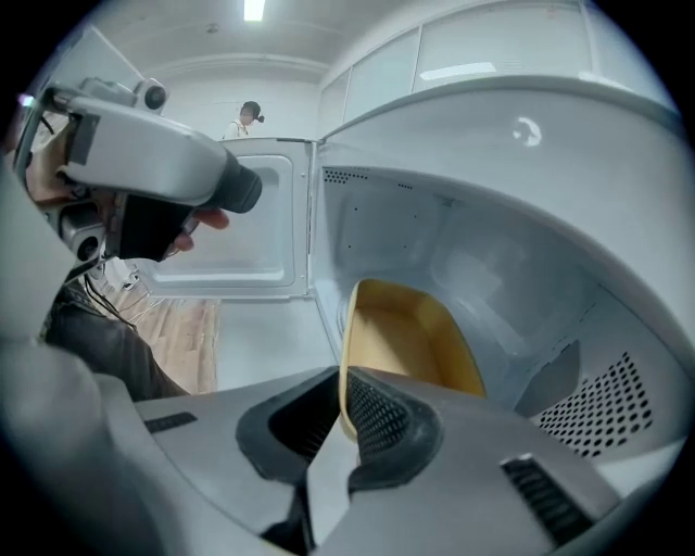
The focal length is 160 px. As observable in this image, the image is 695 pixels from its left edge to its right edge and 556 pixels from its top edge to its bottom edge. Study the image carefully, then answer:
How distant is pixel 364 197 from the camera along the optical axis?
0.221m

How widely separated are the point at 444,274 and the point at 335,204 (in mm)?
265

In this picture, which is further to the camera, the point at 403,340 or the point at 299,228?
the point at 299,228

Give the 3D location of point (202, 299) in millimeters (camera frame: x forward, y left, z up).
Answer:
(248, 271, -30)

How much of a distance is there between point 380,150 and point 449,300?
304 mm

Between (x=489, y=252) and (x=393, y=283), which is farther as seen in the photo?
(x=489, y=252)

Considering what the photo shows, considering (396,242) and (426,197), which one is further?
(396,242)

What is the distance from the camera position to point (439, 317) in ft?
0.561

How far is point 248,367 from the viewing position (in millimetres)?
184

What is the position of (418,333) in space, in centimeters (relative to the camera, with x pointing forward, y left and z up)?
(18.1, -8.4, -6.1)

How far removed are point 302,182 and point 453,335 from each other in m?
0.246

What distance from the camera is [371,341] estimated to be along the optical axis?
0.161 metres

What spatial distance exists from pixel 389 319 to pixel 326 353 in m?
0.104

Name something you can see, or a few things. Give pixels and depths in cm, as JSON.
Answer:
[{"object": "container", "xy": [411, 337], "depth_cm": 17.6}, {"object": "microwave", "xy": [478, 239], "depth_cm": 24.9}]

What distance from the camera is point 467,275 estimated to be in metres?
0.276

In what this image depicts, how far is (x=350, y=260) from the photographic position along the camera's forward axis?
290 millimetres

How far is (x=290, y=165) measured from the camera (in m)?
0.163

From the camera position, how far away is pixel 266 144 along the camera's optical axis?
0.470 feet
